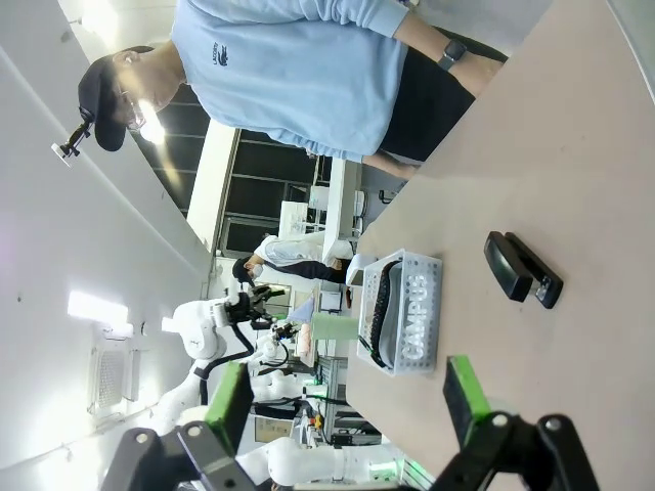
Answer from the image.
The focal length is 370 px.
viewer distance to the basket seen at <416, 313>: 0.60 m
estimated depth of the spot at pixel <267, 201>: 5.99 m
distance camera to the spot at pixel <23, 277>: 1.67 m
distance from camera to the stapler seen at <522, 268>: 0.32 m
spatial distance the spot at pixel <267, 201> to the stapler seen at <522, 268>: 5.85 m
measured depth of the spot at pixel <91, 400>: 2.35 m
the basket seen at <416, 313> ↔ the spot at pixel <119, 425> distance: 3.21 m
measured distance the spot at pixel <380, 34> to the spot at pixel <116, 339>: 3.18 m
